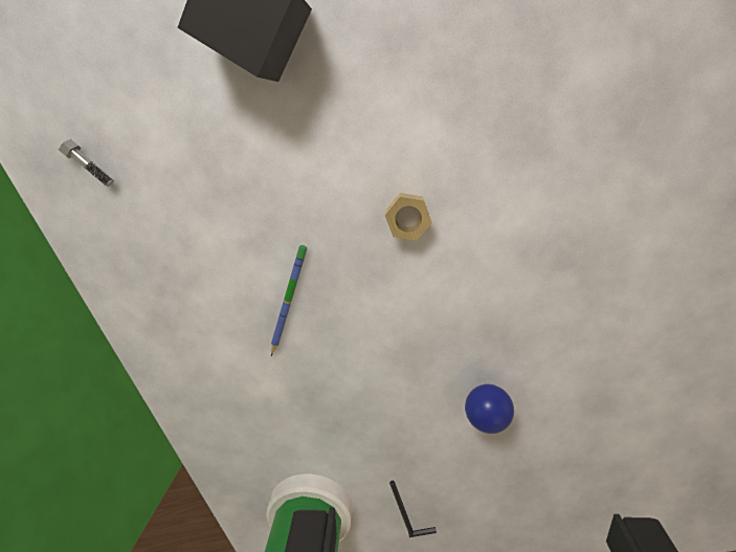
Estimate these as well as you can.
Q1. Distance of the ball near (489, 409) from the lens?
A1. 36.6 cm.

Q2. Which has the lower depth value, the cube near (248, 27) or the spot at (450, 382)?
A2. The cube near (248, 27) is closer.

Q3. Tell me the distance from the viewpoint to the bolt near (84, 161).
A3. About 33.7 cm from the camera.

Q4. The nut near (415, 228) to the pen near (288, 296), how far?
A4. 12.4 cm

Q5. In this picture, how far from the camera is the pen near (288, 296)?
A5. Estimated at 37.2 cm.

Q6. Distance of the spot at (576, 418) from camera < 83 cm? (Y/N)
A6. Y

